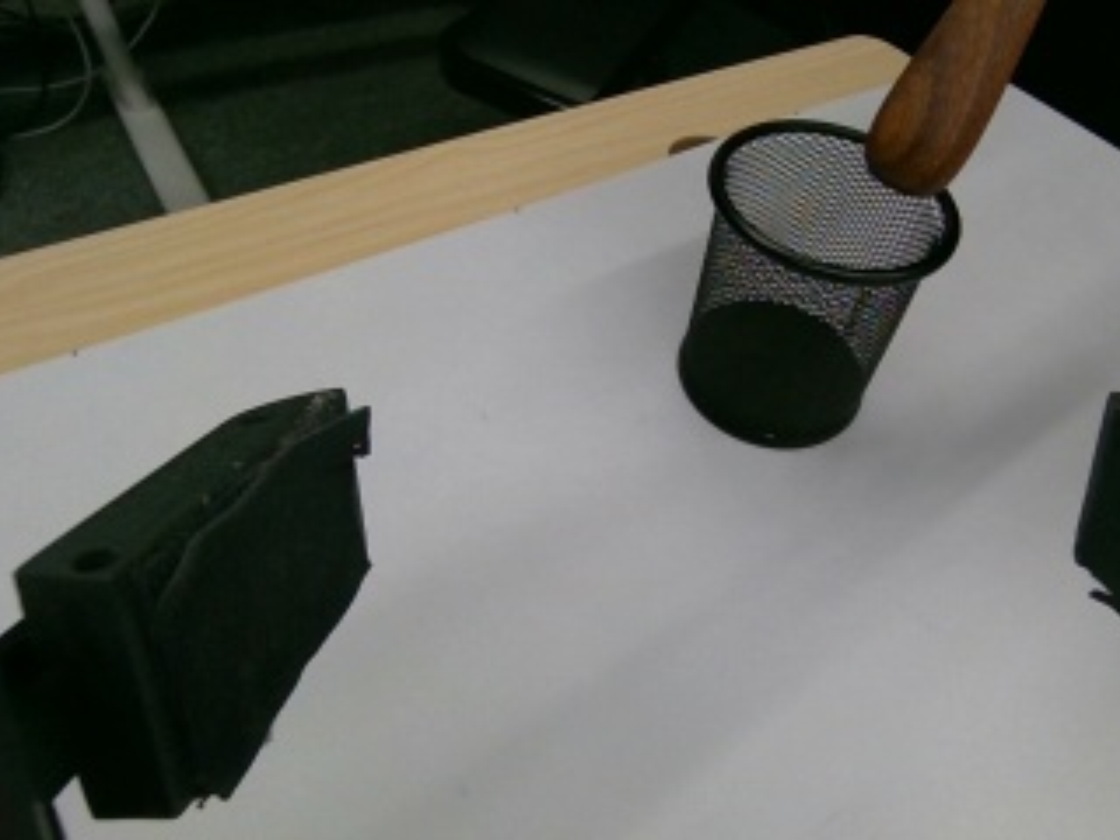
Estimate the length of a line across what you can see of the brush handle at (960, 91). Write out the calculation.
Real size ≈ 2.8 cm
Endpoints: (907, 64), (994, 108)
Size in pixels = √((994 - 907)² + (108 - 64)²) = 97 px
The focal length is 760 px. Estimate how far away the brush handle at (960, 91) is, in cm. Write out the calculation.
Distance from the camera = focal length × real size / size in pixels = 760 × 2.8 / 97 = 21.9 cm
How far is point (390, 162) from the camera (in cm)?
43.4
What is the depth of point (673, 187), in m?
0.42
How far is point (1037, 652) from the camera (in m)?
0.28
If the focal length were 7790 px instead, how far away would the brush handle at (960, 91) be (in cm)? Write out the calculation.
Distance from the camera = focal length × real size / size in pixels = 7790 × 2.8 / 97 = 224.9 cm
